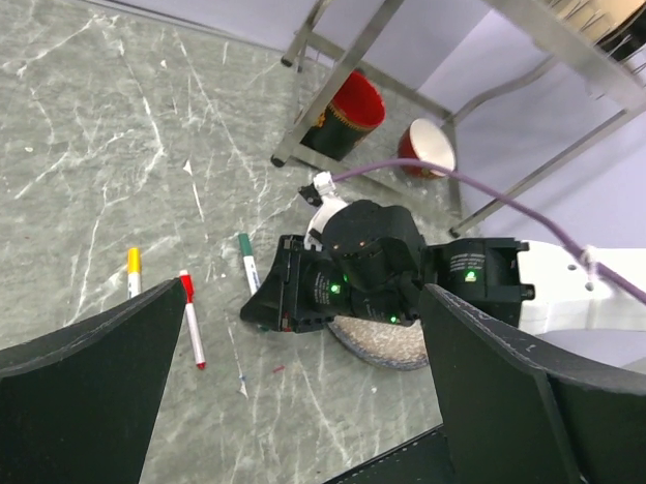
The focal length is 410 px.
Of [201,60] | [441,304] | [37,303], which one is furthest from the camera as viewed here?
[201,60]

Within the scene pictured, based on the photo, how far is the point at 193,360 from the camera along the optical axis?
429 mm

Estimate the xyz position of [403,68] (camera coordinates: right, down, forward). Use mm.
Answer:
(190, -411, 959)

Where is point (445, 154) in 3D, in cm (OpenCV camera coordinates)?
(22.9, -16.3, 75.7)

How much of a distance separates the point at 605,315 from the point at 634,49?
39.6 centimetres

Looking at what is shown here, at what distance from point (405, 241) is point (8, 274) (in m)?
0.370

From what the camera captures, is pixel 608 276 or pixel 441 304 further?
pixel 608 276

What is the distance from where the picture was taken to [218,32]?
0.741m

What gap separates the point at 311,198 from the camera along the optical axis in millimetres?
422

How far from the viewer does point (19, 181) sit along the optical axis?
423 millimetres

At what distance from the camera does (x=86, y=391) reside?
0.087m

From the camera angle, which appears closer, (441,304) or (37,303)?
(441,304)

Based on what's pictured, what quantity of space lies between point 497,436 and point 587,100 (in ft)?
2.747

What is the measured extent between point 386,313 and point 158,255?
0.892 ft

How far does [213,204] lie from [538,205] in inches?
25.18

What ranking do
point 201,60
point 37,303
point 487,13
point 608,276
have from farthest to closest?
1. point 487,13
2. point 201,60
3. point 37,303
4. point 608,276

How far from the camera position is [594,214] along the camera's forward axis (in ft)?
2.410

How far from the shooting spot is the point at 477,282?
1.059 ft

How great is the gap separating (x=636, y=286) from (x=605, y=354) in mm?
560

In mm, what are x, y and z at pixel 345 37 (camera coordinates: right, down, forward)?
(46, -424, 838)

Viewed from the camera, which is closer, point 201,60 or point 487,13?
point 201,60

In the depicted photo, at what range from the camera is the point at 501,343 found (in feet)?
0.293

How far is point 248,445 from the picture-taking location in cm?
41.7
